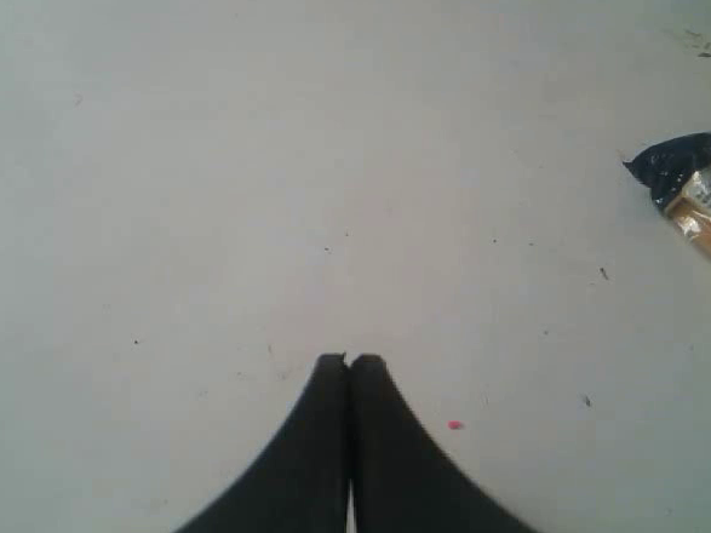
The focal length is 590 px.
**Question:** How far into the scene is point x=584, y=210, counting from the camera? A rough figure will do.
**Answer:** Close to 33 centimeters.

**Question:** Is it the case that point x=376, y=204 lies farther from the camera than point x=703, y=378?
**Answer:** Yes.

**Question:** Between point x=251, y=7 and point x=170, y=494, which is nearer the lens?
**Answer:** Should be point x=170, y=494.

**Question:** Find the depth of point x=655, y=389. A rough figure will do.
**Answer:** 25 centimeters or so.

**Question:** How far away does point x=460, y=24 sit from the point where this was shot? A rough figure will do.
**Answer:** The camera is 50 centimeters from point x=460, y=24.

